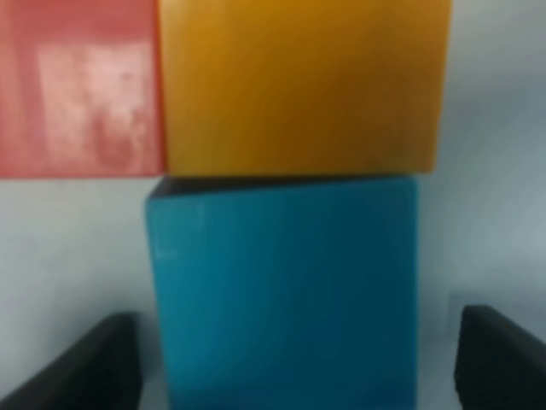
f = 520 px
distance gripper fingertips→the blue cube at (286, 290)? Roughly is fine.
Approx. 32 millimeters.
